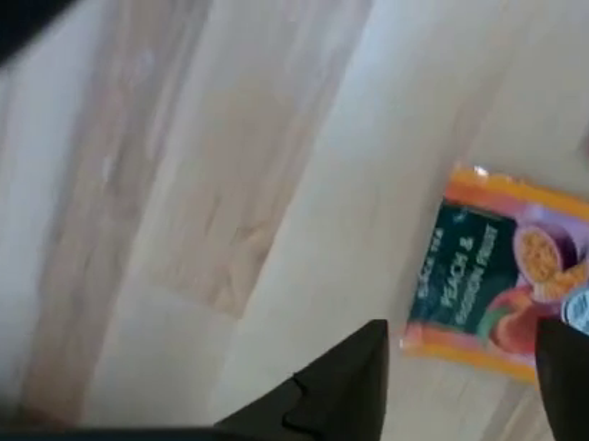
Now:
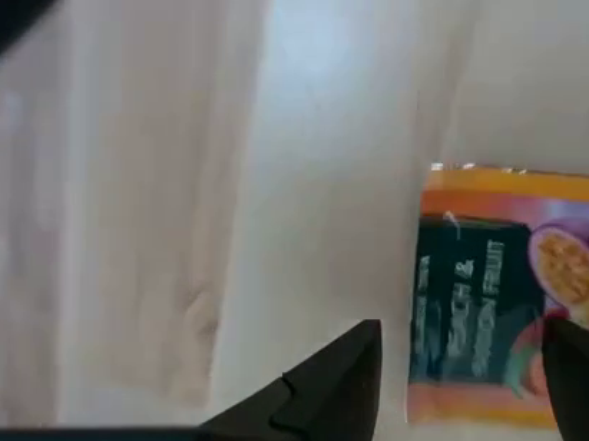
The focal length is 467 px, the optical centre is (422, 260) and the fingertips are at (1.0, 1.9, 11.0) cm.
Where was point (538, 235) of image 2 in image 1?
[522, 230]
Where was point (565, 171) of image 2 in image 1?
[549, 187]
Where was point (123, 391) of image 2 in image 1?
[176, 298]
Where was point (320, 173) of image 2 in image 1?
[374, 154]
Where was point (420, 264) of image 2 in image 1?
[435, 234]
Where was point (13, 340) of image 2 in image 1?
[96, 242]
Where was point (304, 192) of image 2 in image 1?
[359, 166]
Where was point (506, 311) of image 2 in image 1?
[489, 279]
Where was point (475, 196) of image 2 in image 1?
[483, 193]
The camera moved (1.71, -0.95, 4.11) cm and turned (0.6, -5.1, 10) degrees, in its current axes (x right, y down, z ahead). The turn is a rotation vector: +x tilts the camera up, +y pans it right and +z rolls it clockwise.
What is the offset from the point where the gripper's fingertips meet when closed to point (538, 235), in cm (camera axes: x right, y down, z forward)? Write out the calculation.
In image 1: (522, 230)
Lens distortion: small
With the camera's turn undone = (522, 230) rotated by (-0.6, 5.1, -10) degrees = (560, 213)
Shift in x = 560 - 538 = 22 px
Pixels from centre = 560 - 422 = 138 px
Depth = (focal length * move right - pixels from centre * move ahead) / shift = (467 * 1.71 - 138 * 4.11) / 22 = (798.57 - 567.18) / 22 = 231.39 / 22 = 10.5 cm
Right of the camera = (x - centre x) * depth / focal length = (538 - 422) * 10.5 / 467 = 2.6 cm
Down from the camera = (y - centre y) * depth / focal length = (235 - 260) * 10.5 / 467 = -0.6 cm
Offset = (right, down, depth) - fingertips = (2.6, -0.6, 10.5) - (1.0, 1.9, 11.0) = (1.6, -2.5, -0.5) cm
Between the fingers? no
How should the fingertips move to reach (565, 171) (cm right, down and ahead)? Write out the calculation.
In image 1: (549, 187)
Lens distortion: small
With the camera's turn undone = (549, 187) rotated by (-0.6, 5.1, -10) degrees = (580, 165)
Shift in x = 580 - 565 = 15 px
Pixels from centre = 580 - 422 = 158 px
Depth = (focal length * move right - pixels from centre * move ahead) / shift = (467 * 1.71 - 158 * 4.11) / 15 = (798.57 - 649.38) / 15 = 149.19 / 15 = 9.9 cm
Right of the camera = (x - centre x) * depth / focal length = (565 - 422) * 9.9 / 467 = 3.0 cm
Down from the camera = (y - centre y) * depth / focal length = (171 - 260) * 9.9 / 467 = -1.9 cm
Offset = (right, down, depth) - fingertips = (3.0, -1.9, 9.9) - (1.0, 1.9, 11.0) = (2.0, -3.8, -1.1) cm
Between the fingers? no
